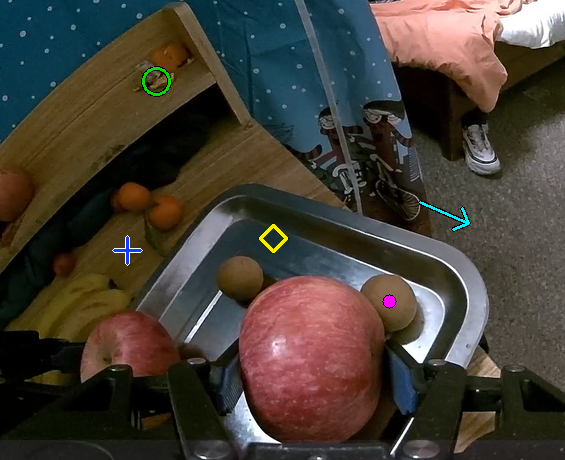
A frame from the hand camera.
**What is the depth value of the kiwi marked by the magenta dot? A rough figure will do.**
Roughly 6 in from the viewpoint.

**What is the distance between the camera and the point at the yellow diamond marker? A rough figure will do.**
I'd estimate 9 in.

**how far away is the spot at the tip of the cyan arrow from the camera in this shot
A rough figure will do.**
Depth: 38 in.

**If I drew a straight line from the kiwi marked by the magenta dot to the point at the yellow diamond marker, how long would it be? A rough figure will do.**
That's roughly 4 in.

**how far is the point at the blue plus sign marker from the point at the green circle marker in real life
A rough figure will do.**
Looks like 7 in.

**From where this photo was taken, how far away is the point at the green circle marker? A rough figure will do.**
The point at the green circle marker sits about 13 in away.

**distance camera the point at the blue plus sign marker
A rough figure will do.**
That's 12 in.

